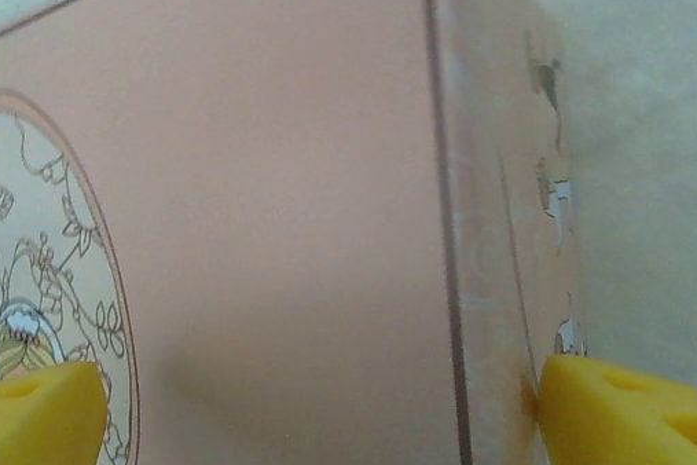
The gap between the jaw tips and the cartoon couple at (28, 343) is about 3 in.
